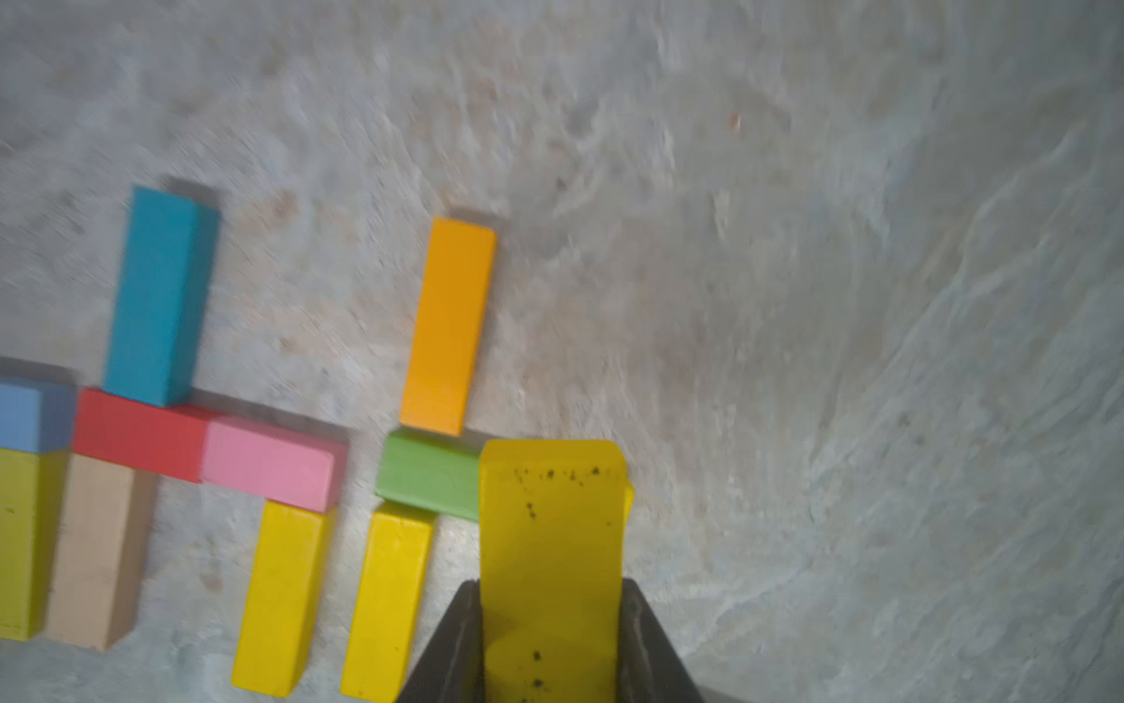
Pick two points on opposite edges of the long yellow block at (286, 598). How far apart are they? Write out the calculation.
Physical size ≈ 3.2 cm
Edges: (249, 591), (316, 604)
Apparent size = √((316 − 249)² + (604 − 591)²) = 68 px
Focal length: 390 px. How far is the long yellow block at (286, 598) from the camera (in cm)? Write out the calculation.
Distance = focal length × physical size ÷ apparent size = 390 × 3.2 ÷ 68 = 18.4 cm
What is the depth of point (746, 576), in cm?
20.9
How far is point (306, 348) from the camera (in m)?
0.200
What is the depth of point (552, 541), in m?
0.079
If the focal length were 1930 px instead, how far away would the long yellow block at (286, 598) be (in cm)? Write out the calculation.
Distance = focal length × physical size ÷ apparent size = 1930 × 3.2 ÷ 68 = 90.8 cm
